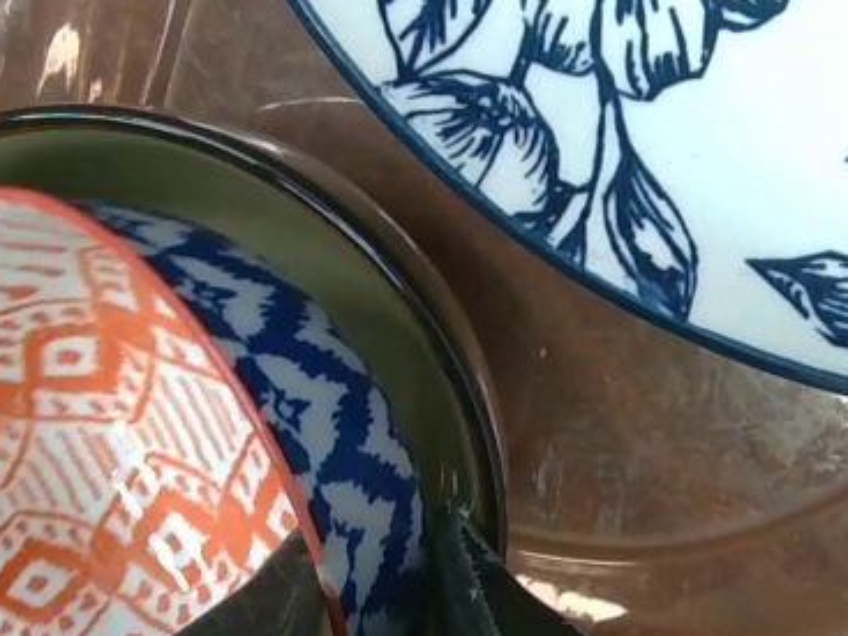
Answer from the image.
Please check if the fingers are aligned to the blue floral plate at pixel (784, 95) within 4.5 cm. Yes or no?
no
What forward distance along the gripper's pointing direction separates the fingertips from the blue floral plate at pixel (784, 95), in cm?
1.7 cm forward.
